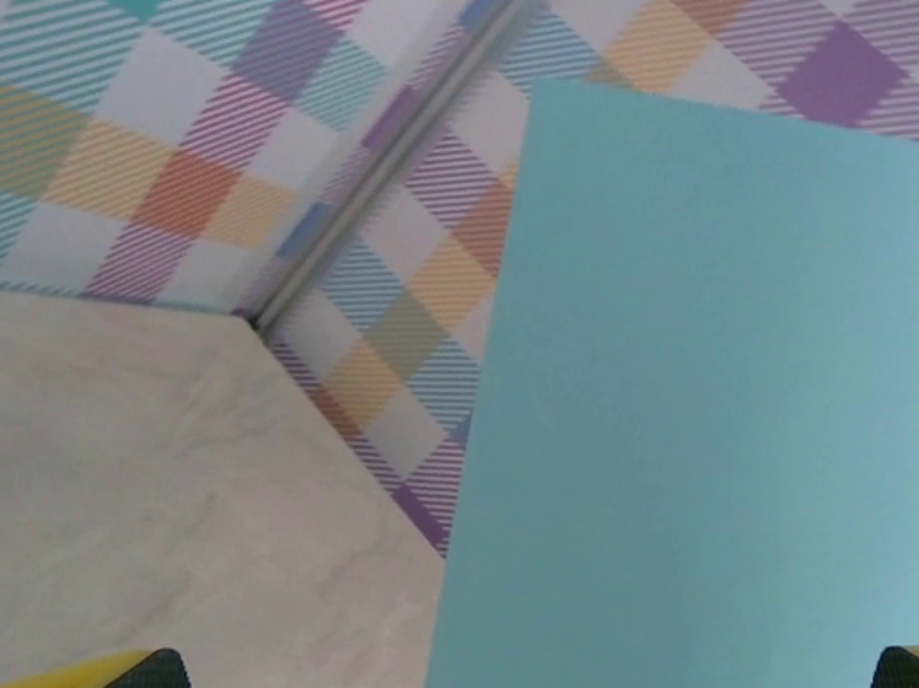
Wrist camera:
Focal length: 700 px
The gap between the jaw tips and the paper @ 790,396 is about 4.3 in.
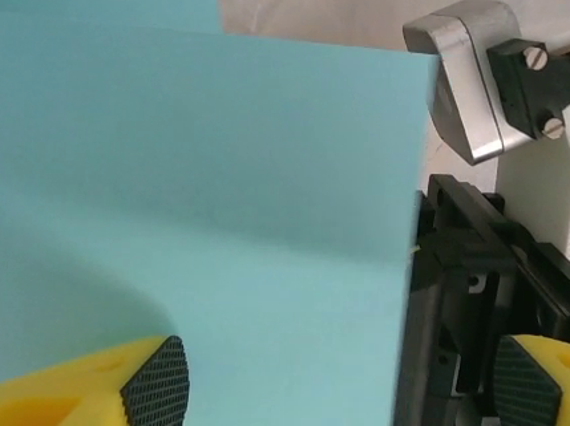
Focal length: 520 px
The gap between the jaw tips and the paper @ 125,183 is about 1.9 in.
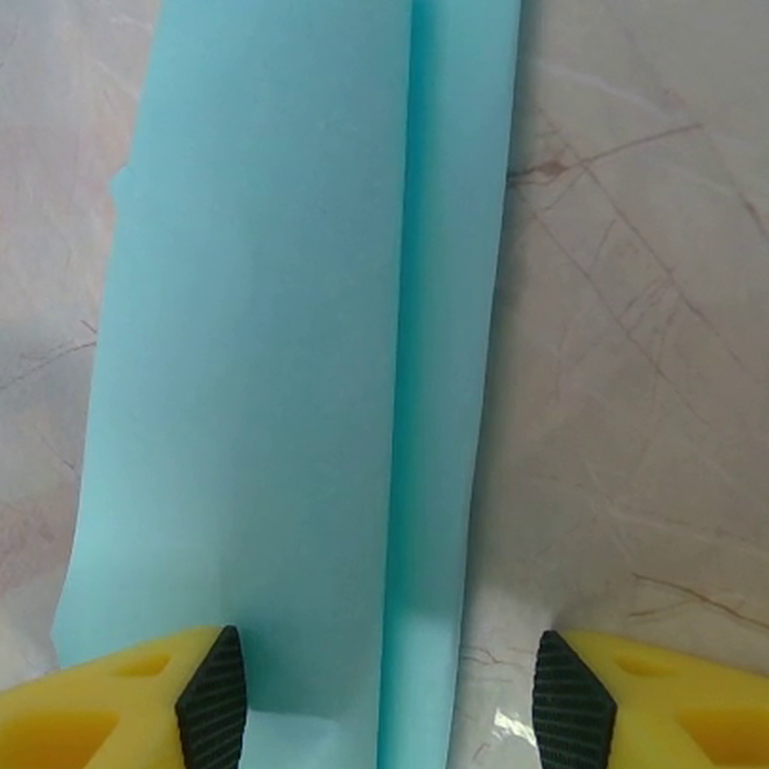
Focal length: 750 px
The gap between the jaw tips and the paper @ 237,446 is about 1.3 in.
